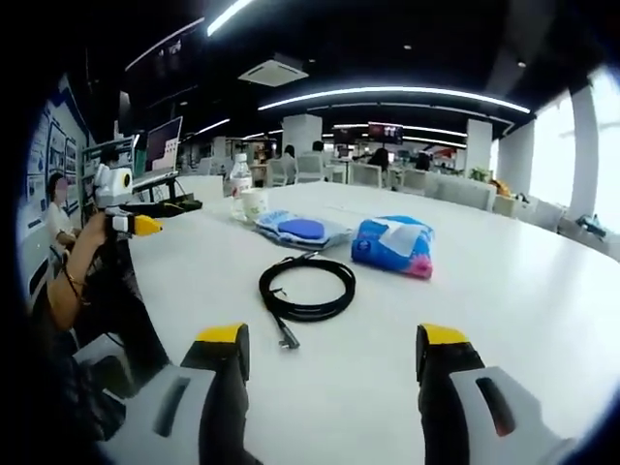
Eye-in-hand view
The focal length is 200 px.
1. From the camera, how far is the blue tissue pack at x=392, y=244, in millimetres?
308 mm
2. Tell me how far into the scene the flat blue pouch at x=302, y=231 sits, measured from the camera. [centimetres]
42.1 cm
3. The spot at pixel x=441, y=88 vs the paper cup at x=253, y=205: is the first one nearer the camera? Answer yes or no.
no
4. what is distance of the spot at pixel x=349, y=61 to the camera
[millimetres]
2403 mm
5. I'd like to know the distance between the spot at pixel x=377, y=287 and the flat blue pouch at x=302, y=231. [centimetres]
20.4 cm
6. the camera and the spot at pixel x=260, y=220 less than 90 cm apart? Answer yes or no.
yes
